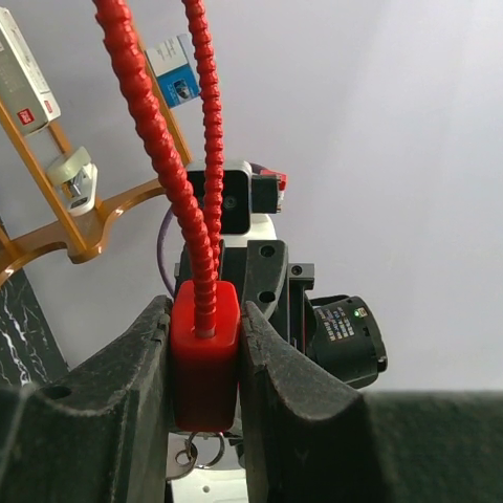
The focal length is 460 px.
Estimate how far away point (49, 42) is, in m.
0.69
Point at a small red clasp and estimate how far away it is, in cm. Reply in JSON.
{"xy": [203, 356], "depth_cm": 11.4}
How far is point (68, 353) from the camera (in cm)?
70.4
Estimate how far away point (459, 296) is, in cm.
70.1
